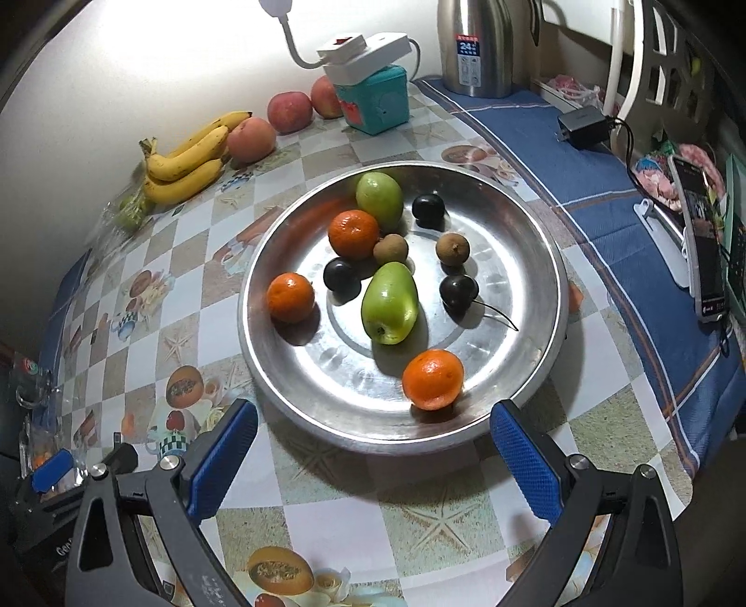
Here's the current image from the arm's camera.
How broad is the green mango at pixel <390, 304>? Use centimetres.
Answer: 3.5
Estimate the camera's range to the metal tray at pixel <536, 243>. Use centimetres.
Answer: 17.8
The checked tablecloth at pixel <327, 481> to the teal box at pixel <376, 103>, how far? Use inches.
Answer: 15.2
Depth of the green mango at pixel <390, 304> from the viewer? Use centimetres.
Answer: 17.0
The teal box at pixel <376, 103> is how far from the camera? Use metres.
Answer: 0.274
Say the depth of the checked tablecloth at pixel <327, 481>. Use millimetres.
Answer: 164
